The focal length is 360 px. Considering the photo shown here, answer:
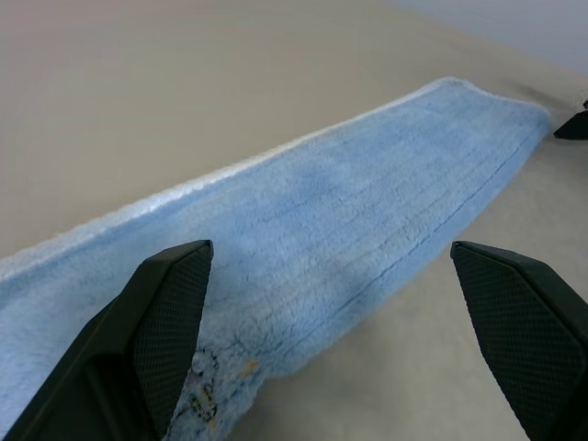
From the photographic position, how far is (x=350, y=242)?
0.593 ft

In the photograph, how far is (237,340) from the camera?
0.131m

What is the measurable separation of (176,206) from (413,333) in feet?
0.410

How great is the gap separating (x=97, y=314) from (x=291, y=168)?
6.14 inches

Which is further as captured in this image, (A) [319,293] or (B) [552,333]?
(A) [319,293]

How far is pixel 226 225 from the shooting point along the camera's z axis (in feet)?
0.571

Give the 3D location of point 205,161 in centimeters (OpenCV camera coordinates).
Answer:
(-5.0, -3.5, 20.6)

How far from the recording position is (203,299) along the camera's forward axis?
0.320ft

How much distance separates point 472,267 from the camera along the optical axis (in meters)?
0.095

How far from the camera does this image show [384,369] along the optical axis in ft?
0.472

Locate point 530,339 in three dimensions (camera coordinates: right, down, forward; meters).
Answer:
(0.046, 0.023, 0.070)

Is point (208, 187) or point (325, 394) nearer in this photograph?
point (325, 394)

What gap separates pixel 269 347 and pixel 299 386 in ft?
0.058

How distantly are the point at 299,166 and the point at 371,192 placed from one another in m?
0.045

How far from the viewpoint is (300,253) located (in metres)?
0.171

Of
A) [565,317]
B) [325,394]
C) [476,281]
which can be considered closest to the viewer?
[565,317]

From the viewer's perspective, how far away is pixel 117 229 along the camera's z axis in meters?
0.162

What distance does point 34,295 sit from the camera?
135 mm

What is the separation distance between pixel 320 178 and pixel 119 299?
15.5 centimetres

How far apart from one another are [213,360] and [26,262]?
0.290ft

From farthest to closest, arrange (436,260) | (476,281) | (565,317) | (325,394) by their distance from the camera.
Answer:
1. (436,260)
2. (325,394)
3. (476,281)
4. (565,317)

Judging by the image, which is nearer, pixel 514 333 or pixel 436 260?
pixel 514 333

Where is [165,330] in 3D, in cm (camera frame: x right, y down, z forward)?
(-2.5, 2.1, 7.1)
